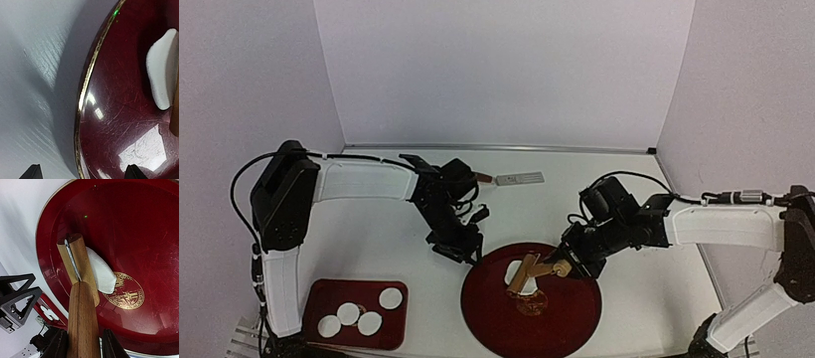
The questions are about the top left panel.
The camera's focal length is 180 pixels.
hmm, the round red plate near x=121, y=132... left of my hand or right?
right
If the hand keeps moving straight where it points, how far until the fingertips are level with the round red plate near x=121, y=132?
0.056 meters
